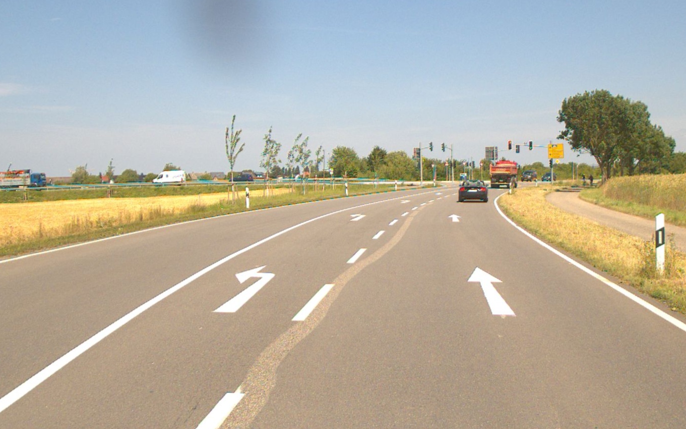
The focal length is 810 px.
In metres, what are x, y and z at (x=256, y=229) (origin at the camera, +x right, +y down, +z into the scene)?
(-2.41, 0.41, 22.93)

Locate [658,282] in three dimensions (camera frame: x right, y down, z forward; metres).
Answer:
(4.37, 0.90, 11.18)

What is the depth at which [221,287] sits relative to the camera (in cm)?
1106

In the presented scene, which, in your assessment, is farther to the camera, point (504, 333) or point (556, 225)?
point (556, 225)

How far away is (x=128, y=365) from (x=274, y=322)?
6.90 feet

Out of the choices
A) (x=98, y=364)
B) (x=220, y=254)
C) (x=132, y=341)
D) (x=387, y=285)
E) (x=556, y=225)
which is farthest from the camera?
(x=556, y=225)

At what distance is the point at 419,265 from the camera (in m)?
13.8

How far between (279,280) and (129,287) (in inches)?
82.8

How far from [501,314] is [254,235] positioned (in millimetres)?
12781

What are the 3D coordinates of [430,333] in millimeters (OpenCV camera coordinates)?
(840, 1085, 7826)

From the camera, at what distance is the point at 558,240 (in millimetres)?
18897

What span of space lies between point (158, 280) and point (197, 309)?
2743mm

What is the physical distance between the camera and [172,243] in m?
18.5

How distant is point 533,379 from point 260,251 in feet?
35.2

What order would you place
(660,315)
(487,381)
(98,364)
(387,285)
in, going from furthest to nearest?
(387,285) → (660,315) → (98,364) → (487,381)

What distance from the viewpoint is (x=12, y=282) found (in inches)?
463

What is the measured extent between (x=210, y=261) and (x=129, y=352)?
7653mm

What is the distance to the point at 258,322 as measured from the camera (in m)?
8.44

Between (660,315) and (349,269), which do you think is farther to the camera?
(349,269)

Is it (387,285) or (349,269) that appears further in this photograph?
(349,269)

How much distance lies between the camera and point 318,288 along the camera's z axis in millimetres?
10813

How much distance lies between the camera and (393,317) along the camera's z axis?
28.7ft

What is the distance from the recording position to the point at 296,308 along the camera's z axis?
9.32m
